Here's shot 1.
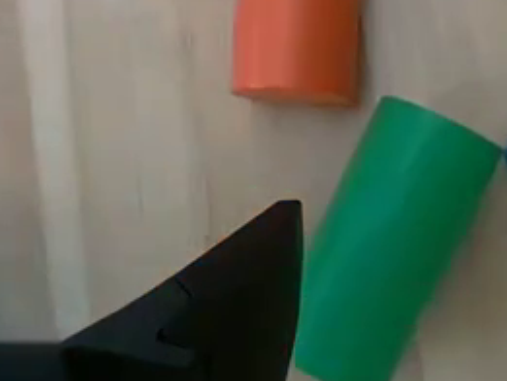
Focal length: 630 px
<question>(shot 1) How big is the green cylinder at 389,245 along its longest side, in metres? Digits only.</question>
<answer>0.061</answer>
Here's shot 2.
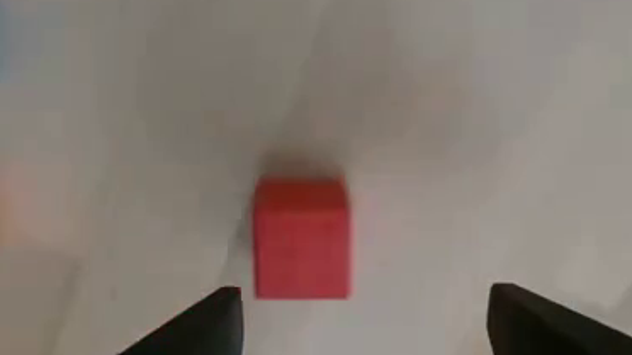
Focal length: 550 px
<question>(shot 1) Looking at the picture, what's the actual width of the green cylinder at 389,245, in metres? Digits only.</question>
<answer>0.029</answer>
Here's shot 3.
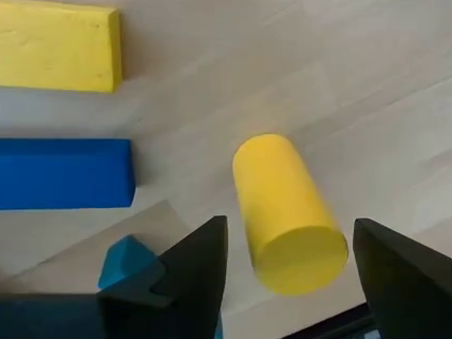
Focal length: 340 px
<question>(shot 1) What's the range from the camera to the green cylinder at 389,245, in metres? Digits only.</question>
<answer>0.132</answer>
